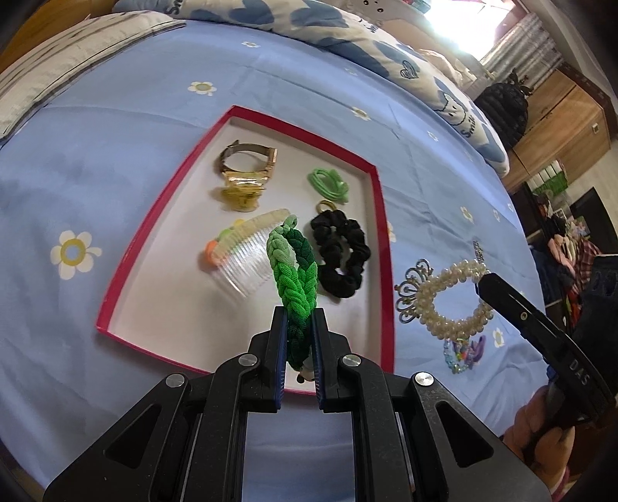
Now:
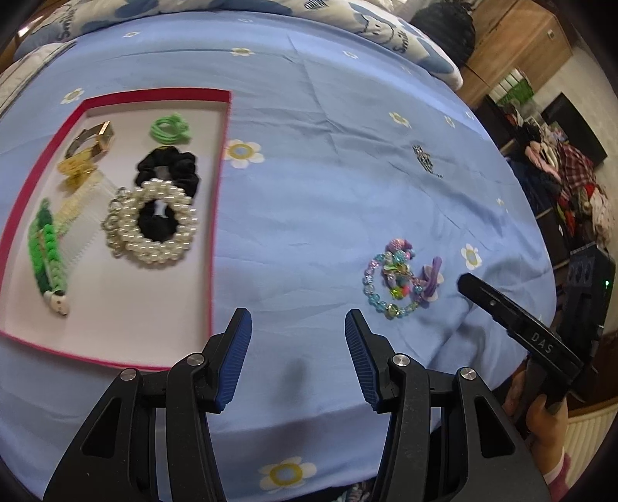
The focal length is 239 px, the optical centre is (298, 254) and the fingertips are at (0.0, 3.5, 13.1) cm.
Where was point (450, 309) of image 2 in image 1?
[484, 373]
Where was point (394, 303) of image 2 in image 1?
[458, 363]
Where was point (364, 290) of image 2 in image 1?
[444, 351]
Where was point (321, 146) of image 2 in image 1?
[425, 234]
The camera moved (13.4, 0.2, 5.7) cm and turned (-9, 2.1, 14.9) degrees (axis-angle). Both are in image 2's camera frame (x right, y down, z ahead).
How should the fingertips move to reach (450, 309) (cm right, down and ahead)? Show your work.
Match in image 1: (484, 373)
Lens distortion: too large to triangulate
Estimated depth ≈ 21.6 cm
Right of the camera ≈ 16.6 cm
Down from the camera ≈ 6.1 cm
Offset = (right, down, depth) − fingertips = (16.6, 6.1, 21.6) − (0.0, 3.5, 13.1) = (16.6, 2.6, 8.5) cm
Is that point where the fingertips would close? no
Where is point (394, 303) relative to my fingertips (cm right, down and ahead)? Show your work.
Match in image 1: (458, 363)
Lens distortion: too large to triangulate
Estimated depth ≈ 20.0 cm
Right of the camera ≈ 8.7 cm
Down from the camera ≈ 4.5 cm
Offset = (right, down, depth) − fingertips = (8.7, 4.5, 20.0) − (0.0, 3.5, 13.1) = (8.7, 1.0, 6.9) cm
Is that point where the fingertips would close? no
